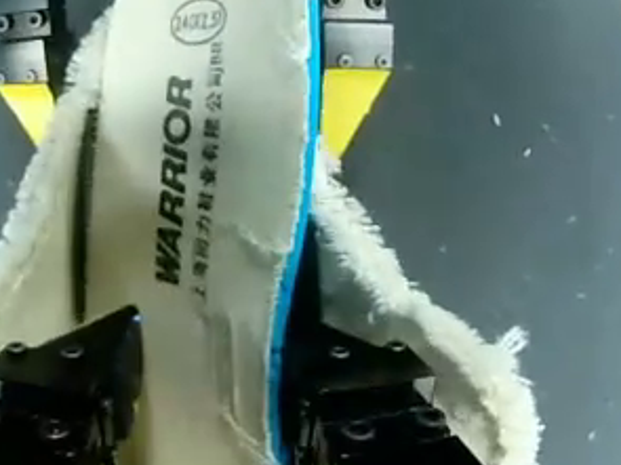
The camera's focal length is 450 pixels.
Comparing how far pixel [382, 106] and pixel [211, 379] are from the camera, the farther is pixel [382, 106].
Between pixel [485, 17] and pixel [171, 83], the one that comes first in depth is pixel [171, 83].
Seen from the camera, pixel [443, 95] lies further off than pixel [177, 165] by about 5.8 centimeters.
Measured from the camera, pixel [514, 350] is 16.3 centimeters away.
